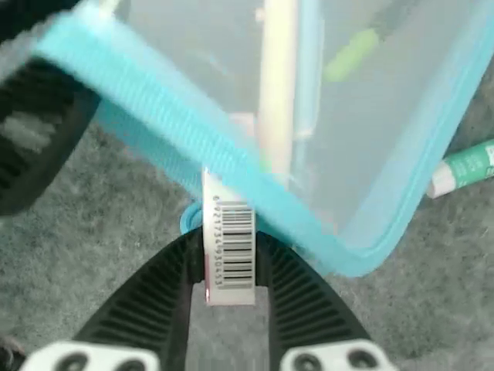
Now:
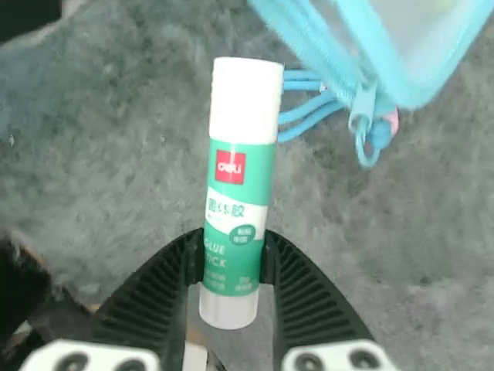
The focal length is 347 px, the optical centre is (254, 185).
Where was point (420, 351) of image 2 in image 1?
out of view
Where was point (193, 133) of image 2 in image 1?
[166, 235]
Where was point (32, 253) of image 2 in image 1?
[25, 353]
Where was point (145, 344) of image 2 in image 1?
on the gripper
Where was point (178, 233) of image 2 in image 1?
hidden
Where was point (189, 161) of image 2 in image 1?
hidden
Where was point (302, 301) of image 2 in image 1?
on the gripper
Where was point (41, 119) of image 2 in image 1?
[19, 236]
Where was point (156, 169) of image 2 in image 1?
[133, 271]
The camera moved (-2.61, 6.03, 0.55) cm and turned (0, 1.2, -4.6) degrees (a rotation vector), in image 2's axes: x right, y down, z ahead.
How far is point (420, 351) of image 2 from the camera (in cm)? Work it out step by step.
In image 1: out of view, so can't triangulate
Depth by eye ≈ 27.4 cm
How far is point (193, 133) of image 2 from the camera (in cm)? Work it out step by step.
In image 1: (166, 235)
Lens distortion: small
Without the rotation = (166, 235) rotated by (0, -1.2, 4.6) degrees = (154, 228)
Shift in y = 228 − 133 = 95 px
Pixels from centre = 228 − 185 = 43 px
Depth = (focal length × move down − pixels from centre × move ahead) / shift = (347 × 6.03 − 43 × 0.55) / 95 = (2092.41 − 23.65) / 95 = 2068.76 / 95 = 21.8 cm
